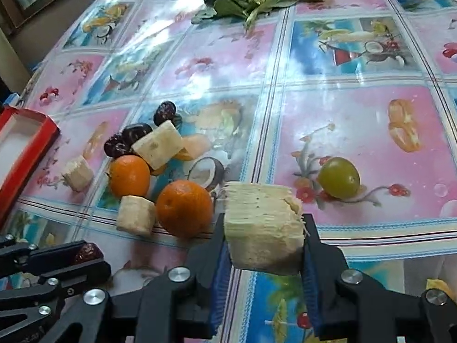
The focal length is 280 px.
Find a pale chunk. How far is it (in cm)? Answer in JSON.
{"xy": [262, 223], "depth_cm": 10.7}
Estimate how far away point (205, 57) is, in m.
0.317
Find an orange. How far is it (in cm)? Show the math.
Position in the image: (183, 202)
Opposite edges: (170, 234), (198, 184)
Size in pixels = √((198 − 170)² + (234 − 184)²) = 57 px
Physical size ≈ 3.5 cm
Depth = focal length × physical size ÷ size in pixels = 280 × 3.5 ÷ 57 = 17.2 cm
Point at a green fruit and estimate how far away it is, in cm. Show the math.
Position in the image: (339, 179)
Opposite edges: (324, 163), (355, 194)
Size in pixels = √((355 − 324)² + (194 − 163)²) = 44 px
Physical size ≈ 2.7 cm
Depth = focal length × physical size ÷ size in pixels = 280 × 2.7 ÷ 44 = 17.2 cm
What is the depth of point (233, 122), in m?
0.237
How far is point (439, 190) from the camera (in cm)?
15.4
